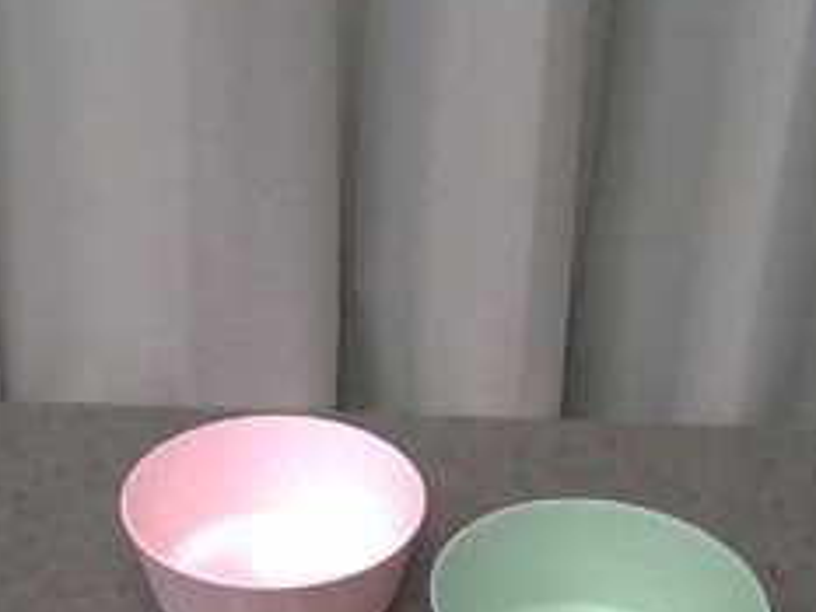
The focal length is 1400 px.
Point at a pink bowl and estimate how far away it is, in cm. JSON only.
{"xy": [274, 522], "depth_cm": 60.9}
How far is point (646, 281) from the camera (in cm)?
70.0
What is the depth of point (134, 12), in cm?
60.2
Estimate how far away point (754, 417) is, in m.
0.717
